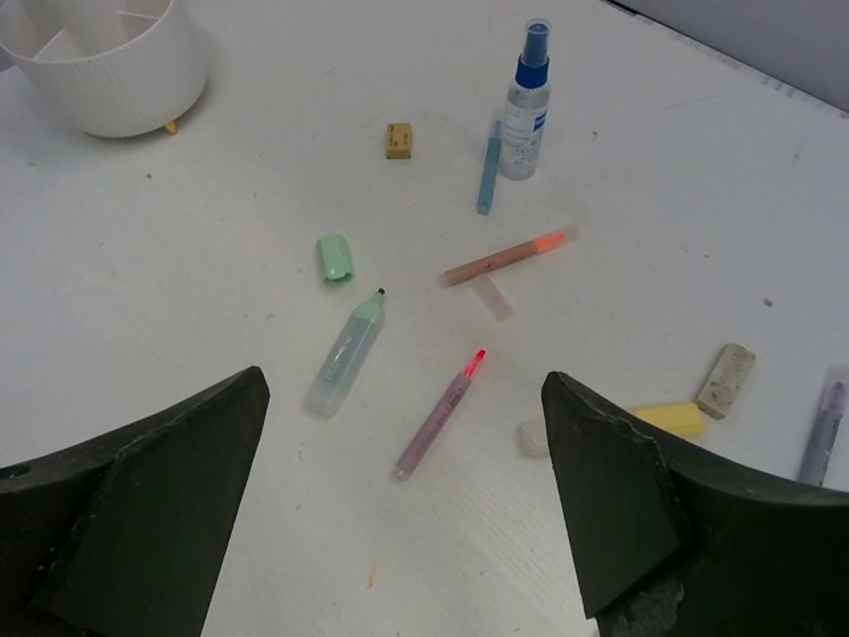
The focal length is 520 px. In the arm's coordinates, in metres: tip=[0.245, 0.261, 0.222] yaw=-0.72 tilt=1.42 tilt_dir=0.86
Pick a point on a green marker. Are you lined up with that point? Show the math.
Green marker: at (348, 351)
Going straight down, the gripper lands at: (428, 517)
Error right in the picture ≈ -0.056 m
Error up in the picture ≈ 0.109 m
Picture right, in the arm's axes = (cos(yaw), sin(yaw)) = (cos(-0.72), sin(-0.72)) = (0.752, -0.659)
Picture up, in the arm's axes = (-sin(yaw), cos(yaw)) = (0.659, 0.752)
Move = error right × picture right + error up × picture up = -0.056 × (0.752, -0.659) + 0.109 × (0.659, 0.752) = (0.030, 0.119) m
Goal = tip + move = (0.245, 0.261) + (0.030, 0.119) = (0.275, 0.380) m
Length of the move = √(0.030² + 0.119²) = 0.123 m
Lined up (within 0.02 m)? 0.123 ≥ 0.02, so no
